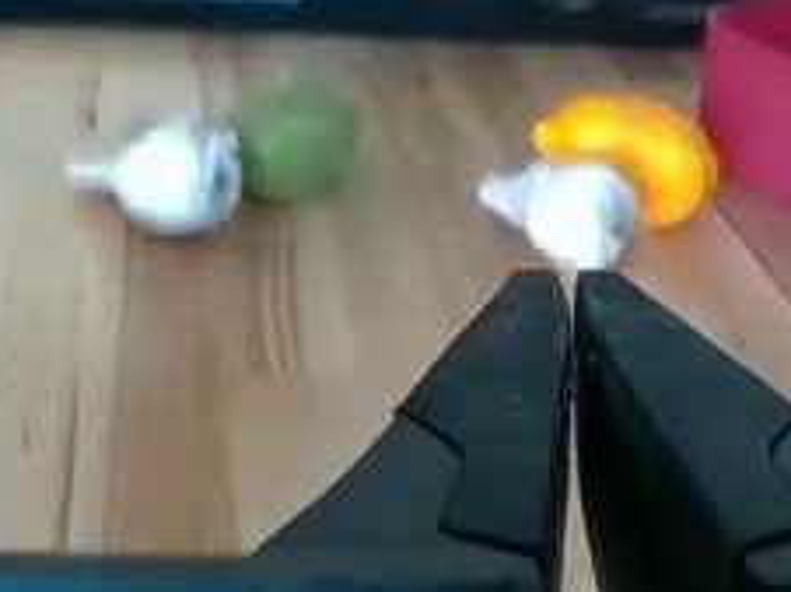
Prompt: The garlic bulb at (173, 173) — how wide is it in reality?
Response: 1.4 in

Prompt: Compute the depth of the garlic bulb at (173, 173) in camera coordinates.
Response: 15.9 in

